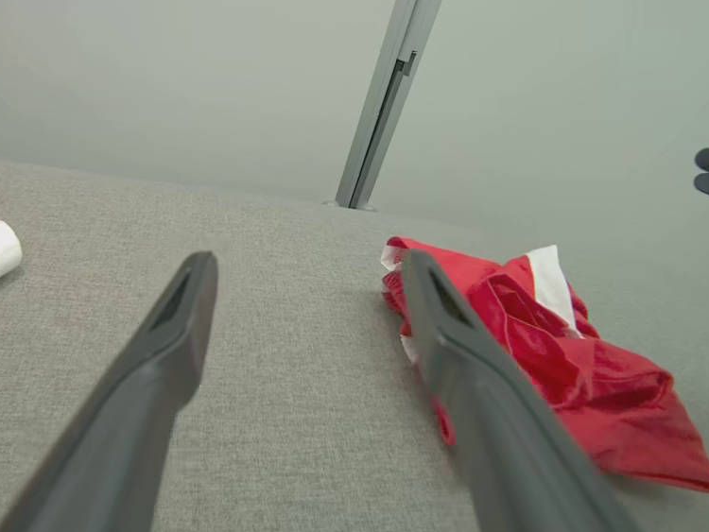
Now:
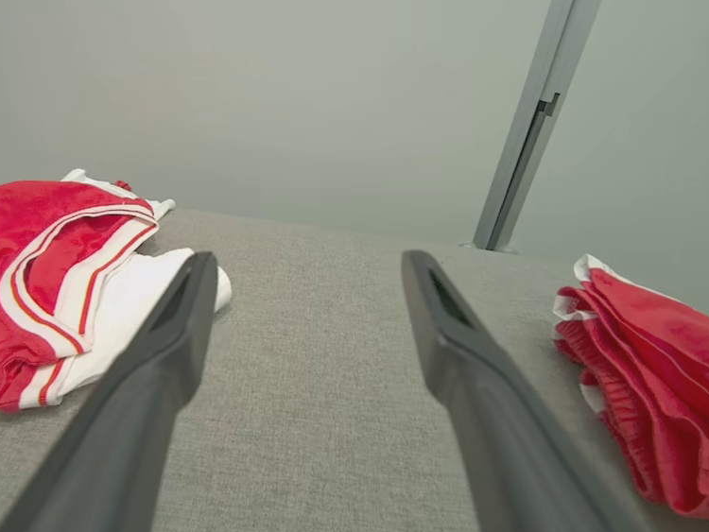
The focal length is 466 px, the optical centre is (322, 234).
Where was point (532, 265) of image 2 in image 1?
[378, 220]
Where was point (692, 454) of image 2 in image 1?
hidden
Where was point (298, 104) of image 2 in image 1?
[145, 45]
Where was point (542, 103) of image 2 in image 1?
[399, 62]
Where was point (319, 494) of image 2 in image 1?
hidden
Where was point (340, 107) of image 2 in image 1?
[194, 51]
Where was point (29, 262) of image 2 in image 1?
out of view
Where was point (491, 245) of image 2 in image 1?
[352, 202]
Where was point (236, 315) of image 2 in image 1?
[29, 280]
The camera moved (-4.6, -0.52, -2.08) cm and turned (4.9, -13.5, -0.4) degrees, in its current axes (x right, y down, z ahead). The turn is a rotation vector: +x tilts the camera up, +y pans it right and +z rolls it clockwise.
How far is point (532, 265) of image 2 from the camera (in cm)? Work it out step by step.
In image 1: (378, 220)
Lens distortion: small
With the camera's turn undone = (378, 220) rotated by (-4.9, 13.5, 0.4) degrees = (495, 261)
Disparity in x = 495 - 532 = -37 px
Pixels from centre = 495 - 322 = 173 px
Depth = (focal length * move right - pixels from centre * move ahead) / disparity = (466 * (-4.6) - 173 * (-2.08)) / (-37) = (-2143.6 - (-359.84)) / (-37) = -1783.76 / (-37) = 48.2 cm
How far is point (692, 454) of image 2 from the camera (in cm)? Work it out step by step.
In image 1: hidden, so can't triangulate
Depth: about 21.0 cm
